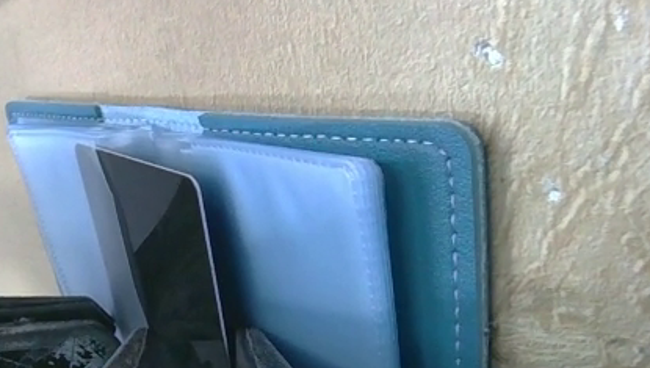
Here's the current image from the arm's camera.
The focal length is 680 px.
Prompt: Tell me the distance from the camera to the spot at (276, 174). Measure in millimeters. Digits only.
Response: 119

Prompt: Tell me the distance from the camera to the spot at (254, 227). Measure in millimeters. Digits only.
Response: 128

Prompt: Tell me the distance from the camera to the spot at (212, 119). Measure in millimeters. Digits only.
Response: 135

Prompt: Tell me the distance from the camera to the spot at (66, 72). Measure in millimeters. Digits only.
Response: 179

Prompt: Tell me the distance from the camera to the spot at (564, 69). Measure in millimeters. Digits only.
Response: 90

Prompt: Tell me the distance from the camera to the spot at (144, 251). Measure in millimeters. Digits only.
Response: 153

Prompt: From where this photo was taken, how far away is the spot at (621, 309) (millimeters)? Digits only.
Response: 93

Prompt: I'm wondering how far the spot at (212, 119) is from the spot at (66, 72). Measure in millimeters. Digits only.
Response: 66

